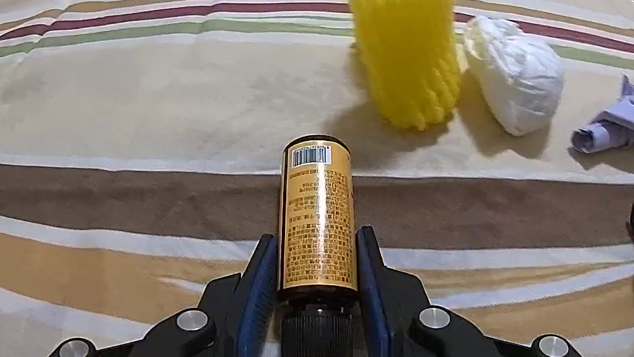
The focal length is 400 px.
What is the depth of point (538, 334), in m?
0.106
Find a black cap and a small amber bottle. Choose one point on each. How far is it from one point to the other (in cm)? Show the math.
Black cap: pixel (315, 336), depth ≈ 9.6 cm
Small amber bottle: pixel (317, 217), depth ≈ 11.1 cm
Gap across the image ≈ 3.0 cm
Depth gap = 11.1 - 9.6 = 1.5 cm
Straight-line distance = √(gap across the image² + depth gap²) = √(3.0² + 1.5²) = 3.4 cm
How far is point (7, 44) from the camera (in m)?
0.221
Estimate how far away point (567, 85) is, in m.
0.182
